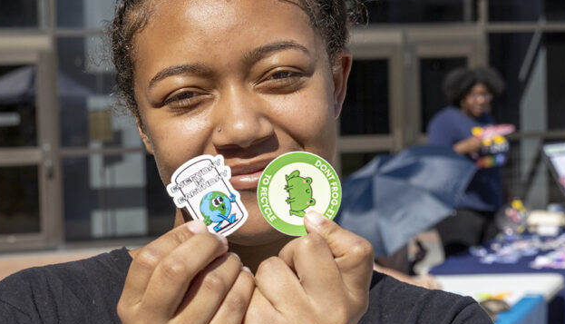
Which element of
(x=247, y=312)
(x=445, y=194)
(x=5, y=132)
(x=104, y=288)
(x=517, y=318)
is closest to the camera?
(x=247, y=312)

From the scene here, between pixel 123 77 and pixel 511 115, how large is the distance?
10.5 metres

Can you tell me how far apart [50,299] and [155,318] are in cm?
40

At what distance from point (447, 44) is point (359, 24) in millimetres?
9336

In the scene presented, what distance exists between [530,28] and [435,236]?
357cm

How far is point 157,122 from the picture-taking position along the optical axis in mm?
1410

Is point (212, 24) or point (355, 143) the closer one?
point (212, 24)

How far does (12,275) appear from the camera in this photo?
151 cm

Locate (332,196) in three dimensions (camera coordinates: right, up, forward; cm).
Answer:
(9, -7, 140)

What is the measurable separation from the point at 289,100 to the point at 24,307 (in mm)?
646

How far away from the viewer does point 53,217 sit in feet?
33.5

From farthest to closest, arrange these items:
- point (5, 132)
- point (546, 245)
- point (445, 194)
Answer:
point (5, 132) > point (546, 245) > point (445, 194)

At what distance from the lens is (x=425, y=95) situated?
10915 mm

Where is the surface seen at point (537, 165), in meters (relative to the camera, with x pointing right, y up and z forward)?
(3.96, -0.06, 11.54)

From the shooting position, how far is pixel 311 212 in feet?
4.15

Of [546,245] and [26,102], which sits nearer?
[546,245]

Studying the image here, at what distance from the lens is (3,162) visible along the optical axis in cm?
995

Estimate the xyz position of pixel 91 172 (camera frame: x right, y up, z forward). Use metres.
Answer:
(-2.70, -0.15, 10.35)

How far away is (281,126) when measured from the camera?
4.45 ft

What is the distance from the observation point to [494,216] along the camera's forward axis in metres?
5.70

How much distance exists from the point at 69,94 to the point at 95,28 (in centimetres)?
100

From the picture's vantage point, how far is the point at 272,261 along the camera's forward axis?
3.79 ft

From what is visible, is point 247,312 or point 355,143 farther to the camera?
point 355,143
